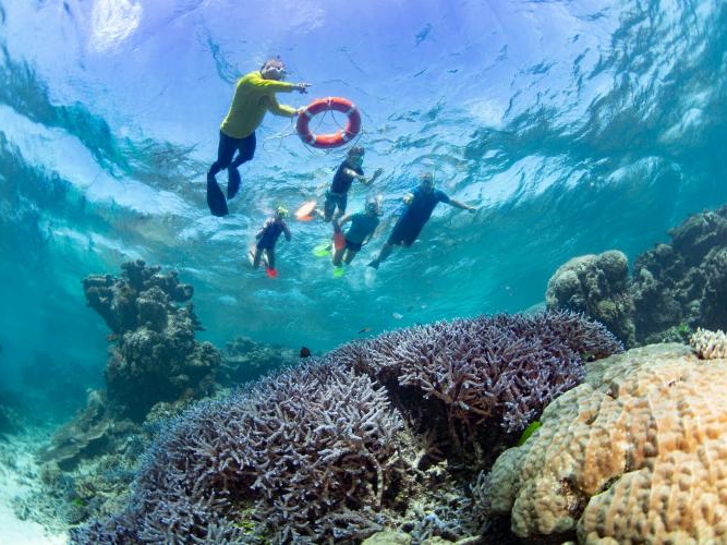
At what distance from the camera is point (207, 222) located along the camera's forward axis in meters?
21.7

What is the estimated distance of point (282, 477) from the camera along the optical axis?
11.4 feet

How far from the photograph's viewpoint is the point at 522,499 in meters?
2.54

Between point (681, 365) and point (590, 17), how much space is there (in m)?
14.6

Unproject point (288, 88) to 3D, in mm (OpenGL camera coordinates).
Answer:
(-1202, 2922, -6597)

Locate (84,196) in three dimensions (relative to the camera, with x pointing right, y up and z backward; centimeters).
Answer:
(-1347, 365, -1974)

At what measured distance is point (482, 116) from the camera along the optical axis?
15918mm

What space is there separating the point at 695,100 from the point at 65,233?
33.2m

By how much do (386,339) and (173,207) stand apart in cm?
1805

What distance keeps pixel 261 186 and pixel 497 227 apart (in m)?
15.0

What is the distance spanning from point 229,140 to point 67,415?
29235 mm

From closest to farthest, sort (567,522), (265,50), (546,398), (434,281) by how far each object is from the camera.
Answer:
(567,522) → (546,398) → (265,50) → (434,281)

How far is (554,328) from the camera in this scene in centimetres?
504

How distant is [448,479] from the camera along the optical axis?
3763 millimetres

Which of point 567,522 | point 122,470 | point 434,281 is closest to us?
point 567,522

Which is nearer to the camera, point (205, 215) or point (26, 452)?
point (26, 452)

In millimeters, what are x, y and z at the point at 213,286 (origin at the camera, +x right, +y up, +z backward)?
(-11489, -1042, -31449)

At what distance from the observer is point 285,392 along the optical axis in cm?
432

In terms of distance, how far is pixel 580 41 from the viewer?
1407 centimetres

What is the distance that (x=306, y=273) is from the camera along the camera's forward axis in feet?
99.2

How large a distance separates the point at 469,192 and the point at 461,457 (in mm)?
19021

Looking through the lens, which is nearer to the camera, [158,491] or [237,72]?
[158,491]

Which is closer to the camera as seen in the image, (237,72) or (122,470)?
(122,470)
